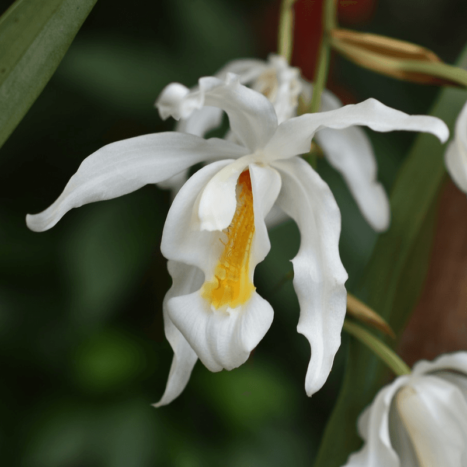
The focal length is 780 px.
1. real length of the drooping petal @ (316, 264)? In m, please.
0.039 m.
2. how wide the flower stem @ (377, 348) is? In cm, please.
0.3 cm.
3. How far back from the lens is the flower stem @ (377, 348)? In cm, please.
16.4 cm.
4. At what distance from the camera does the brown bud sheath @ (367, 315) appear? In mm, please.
162 mm.
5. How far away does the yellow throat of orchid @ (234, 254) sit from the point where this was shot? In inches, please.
5.6 in.
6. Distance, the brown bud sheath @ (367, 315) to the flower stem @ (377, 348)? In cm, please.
0.8 cm.
